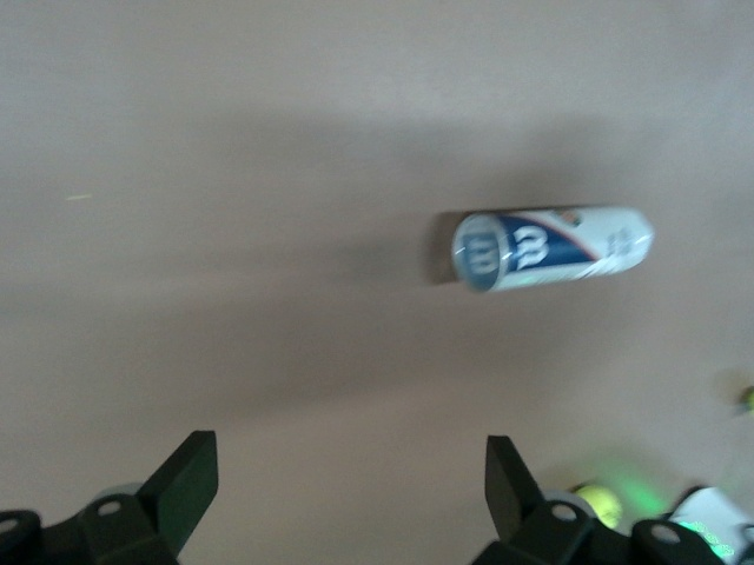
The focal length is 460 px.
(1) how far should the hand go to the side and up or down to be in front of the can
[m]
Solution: right by 0.135 metres, then up by 0.076 metres
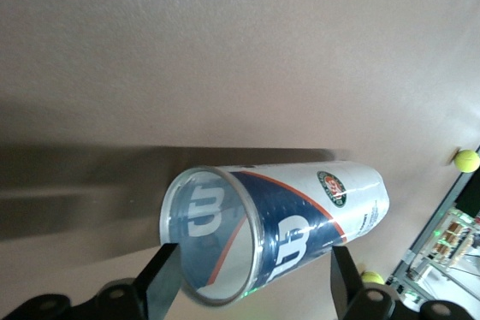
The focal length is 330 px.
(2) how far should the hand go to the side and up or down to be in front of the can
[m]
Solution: right by 0.011 metres, then up by 0.027 metres
